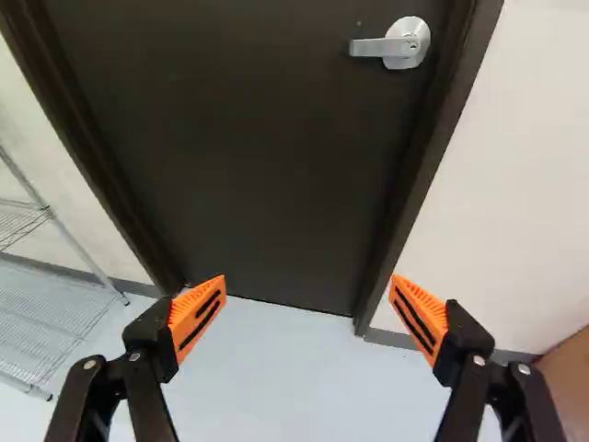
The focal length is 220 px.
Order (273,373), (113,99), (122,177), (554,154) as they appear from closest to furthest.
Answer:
(554,154) < (113,99) < (122,177) < (273,373)

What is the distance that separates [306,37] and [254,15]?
3.92 inches

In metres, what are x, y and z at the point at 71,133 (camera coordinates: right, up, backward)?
(-0.521, 0.219, -0.480)

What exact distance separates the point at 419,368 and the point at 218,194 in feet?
3.144

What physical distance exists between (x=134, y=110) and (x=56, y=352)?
3.110ft

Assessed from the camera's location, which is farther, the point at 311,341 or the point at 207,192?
the point at 311,341

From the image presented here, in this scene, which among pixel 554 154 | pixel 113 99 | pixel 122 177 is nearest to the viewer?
pixel 554 154

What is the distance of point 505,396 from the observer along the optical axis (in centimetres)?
10.1

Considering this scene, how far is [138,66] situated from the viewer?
461mm

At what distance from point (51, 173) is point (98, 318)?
623 mm

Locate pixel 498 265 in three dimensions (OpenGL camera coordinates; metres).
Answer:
(0.524, -0.094, -0.585)

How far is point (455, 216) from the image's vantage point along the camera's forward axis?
525 mm

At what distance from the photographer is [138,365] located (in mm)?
99

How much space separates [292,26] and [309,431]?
3.350ft

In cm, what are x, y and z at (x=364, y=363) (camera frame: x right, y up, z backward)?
(23.5, -50.4, -83.3)

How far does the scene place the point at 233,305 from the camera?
0.985 metres

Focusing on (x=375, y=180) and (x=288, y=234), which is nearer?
(x=375, y=180)

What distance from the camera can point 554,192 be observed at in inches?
17.42

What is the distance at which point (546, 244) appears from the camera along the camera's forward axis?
51.8 centimetres

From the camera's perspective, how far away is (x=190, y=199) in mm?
673

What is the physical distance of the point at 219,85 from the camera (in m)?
0.461

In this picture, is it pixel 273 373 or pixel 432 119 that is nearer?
pixel 432 119

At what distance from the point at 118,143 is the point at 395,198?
2.435 ft
